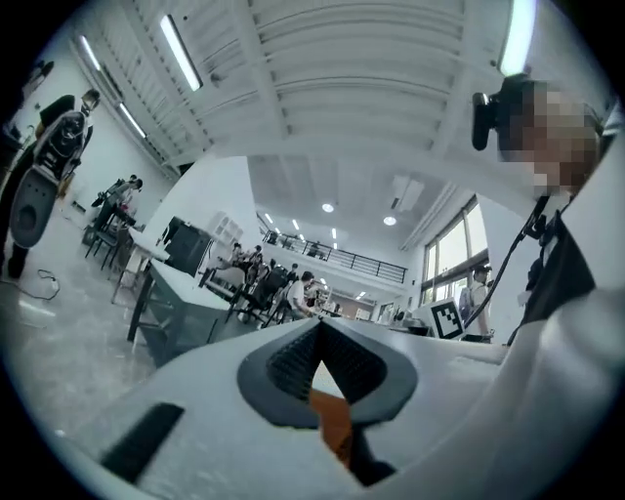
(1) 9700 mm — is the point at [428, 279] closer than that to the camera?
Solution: yes
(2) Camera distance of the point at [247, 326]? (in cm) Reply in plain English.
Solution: The point at [247, 326] appears at a camera distance of 205.6 cm.
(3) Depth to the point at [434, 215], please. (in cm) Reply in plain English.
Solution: Seen from the camera, the point at [434, 215] lies at a depth of 435.3 cm.
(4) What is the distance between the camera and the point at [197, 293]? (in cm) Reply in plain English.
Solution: The distance from the camera to the point at [197, 293] is 88.4 cm.
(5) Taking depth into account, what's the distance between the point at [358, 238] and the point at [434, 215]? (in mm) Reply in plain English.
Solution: As the crow flies, the point at [358, 238] to the point at [434, 215] is 3887 mm.
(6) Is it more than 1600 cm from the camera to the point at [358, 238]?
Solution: no
